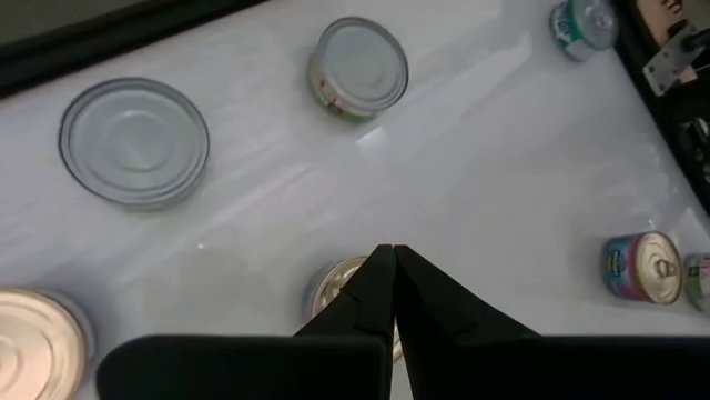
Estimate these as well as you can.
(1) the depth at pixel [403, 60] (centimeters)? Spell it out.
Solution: Thirty-three centimetres.
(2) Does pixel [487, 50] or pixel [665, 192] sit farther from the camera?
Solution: Pixel [665, 192].
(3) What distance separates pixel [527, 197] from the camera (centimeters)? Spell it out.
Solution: Forty-one centimetres.
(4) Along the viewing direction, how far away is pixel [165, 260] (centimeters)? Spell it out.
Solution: Twenty-six centimetres.
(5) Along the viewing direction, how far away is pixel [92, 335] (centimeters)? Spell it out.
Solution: Twenty-one centimetres.
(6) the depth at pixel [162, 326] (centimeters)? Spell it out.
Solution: Twenty-five centimetres.
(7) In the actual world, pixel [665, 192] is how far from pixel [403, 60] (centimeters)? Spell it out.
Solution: Forty-six centimetres.
